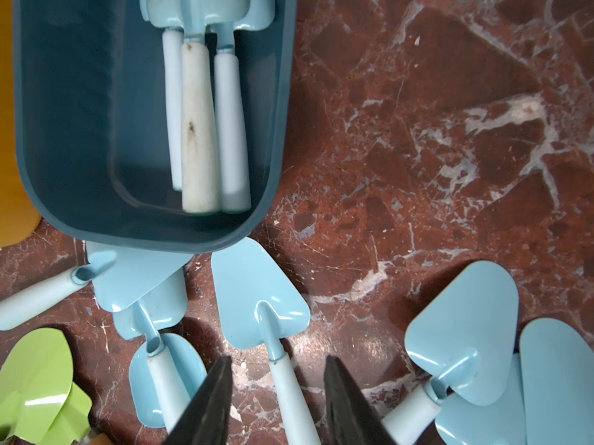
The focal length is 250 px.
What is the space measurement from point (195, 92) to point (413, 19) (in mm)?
162

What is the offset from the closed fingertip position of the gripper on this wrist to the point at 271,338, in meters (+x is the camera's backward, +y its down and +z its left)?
(-0.108, 0.037, 0.015)

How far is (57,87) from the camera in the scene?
15.7cm

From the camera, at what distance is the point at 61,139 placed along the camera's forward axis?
16.2 cm

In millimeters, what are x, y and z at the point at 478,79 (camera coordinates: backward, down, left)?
(-189, -95, -128)

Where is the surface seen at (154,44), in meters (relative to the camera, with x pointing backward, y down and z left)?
(-0.194, -0.134, 0.116)

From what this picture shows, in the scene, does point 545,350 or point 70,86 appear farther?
point 545,350

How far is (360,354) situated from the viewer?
8.26 inches

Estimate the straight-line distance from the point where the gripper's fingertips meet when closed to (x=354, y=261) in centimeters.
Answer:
12.3

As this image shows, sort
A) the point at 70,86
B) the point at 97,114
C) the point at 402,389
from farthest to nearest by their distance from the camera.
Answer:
the point at 402,389 → the point at 97,114 → the point at 70,86

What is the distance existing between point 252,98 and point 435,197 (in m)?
0.157

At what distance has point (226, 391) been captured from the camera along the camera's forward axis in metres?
0.084

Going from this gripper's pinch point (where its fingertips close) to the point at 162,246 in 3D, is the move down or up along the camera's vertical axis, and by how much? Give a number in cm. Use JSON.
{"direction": "up", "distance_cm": 3.8}

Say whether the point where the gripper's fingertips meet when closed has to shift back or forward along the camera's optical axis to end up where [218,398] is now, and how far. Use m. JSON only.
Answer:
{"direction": "back", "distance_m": 0.023}

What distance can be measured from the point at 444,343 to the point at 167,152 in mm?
250

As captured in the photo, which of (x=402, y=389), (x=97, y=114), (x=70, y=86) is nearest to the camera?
(x=70, y=86)

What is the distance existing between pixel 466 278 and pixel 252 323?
16.7 cm

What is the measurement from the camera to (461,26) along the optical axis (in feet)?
0.612

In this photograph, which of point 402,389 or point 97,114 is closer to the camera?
point 97,114

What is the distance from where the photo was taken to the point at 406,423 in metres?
0.187

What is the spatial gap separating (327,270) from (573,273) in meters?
0.176

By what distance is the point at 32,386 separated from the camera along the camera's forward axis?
0.217 metres

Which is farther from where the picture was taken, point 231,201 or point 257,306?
point 257,306

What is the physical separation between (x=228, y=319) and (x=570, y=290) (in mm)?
258

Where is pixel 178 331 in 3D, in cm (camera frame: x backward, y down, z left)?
(-21.8, 9.2, 10.7)

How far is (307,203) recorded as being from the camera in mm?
202

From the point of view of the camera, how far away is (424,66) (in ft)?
0.623
